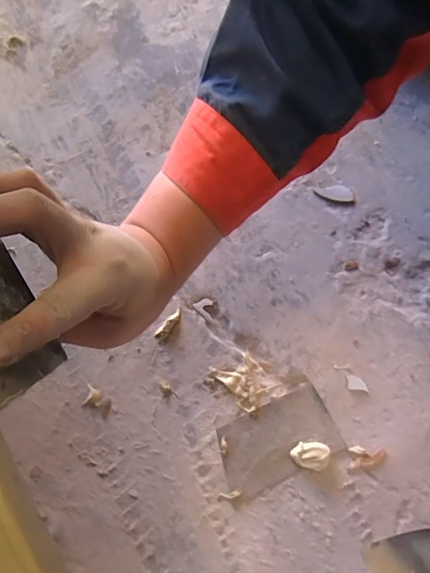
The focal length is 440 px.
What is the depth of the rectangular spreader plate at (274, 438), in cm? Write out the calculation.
Edges: (223, 469), (330, 414)
Real span ≈ 12.3 cm
Span in the image = √((330 - 223)² + (469 - 414)²) = 120 px
Depth = focal length × real span / span in the image = 440 × 12.3 / 120 = 45.1 cm
